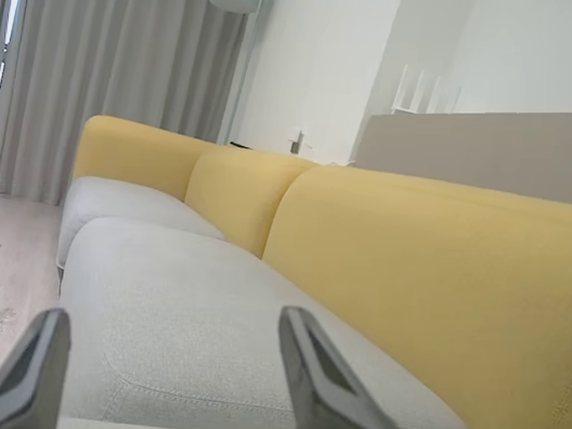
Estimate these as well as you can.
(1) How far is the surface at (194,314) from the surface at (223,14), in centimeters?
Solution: 335.1 centimeters
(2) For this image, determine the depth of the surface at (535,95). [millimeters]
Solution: 1789 millimeters
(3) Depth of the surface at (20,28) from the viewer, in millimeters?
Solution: 3256 millimeters
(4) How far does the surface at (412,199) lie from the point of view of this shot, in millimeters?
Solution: 1201 millimeters
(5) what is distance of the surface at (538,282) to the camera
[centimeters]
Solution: 84.2 centimeters
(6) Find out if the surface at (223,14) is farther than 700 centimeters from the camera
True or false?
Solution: false
